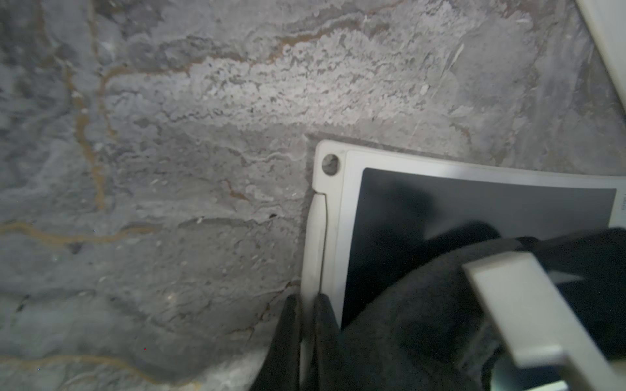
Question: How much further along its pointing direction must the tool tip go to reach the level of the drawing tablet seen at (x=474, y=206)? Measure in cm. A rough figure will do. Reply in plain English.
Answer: Along the gripper's pointing direction, the drawing tablet seen at (x=474, y=206) lies ahead of the fingertips by 3 cm.

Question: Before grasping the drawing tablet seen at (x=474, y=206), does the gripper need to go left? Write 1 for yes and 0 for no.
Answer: 0

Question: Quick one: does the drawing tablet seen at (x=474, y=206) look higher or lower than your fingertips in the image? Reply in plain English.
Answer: The drawing tablet seen at (x=474, y=206) is higher in the image.

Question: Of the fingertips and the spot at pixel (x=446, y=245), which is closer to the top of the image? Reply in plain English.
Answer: The spot at pixel (x=446, y=245) is closer to the top edge than the fingertips.

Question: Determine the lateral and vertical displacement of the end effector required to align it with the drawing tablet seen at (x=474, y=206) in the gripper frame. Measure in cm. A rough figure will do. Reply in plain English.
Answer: In the tool frame, pointing the fingers straight at the drawing tablet seen at (x=474, y=206) calls for a shift of 8 cm right and 3 cm up.

